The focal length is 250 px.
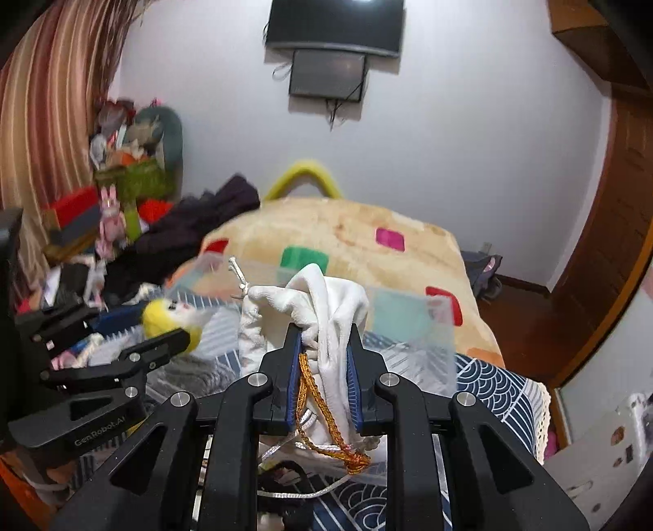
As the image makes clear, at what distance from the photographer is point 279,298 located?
116 millimetres

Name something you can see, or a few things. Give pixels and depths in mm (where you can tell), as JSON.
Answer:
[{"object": "orange cord", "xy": [326, 420]}, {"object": "toy", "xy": [163, 319], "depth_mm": 149}, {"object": "white drawstring pouch", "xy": [326, 302], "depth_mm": 113}]

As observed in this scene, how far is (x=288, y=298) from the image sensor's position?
11.4cm

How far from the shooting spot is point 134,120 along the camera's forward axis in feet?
3.877

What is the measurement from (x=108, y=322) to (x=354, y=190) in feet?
4.779

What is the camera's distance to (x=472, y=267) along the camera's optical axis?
1338 mm

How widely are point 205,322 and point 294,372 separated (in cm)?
22.3

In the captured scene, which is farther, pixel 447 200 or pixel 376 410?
pixel 447 200

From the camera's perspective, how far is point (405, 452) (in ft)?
0.153

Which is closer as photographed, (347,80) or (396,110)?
(347,80)

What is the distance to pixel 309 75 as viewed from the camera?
103.0 centimetres

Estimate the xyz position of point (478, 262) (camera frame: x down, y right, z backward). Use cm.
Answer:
(-5.6, 96.3, -132.0)

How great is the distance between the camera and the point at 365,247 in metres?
0.635

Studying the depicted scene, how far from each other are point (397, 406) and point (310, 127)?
147.5cm

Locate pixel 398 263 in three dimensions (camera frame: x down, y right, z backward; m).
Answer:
(-0.020, 0.193, -0.599)

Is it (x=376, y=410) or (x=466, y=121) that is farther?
(x=466, y=121)

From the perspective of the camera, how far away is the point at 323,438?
9.0 cm

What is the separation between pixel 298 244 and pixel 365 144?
39.91 inches
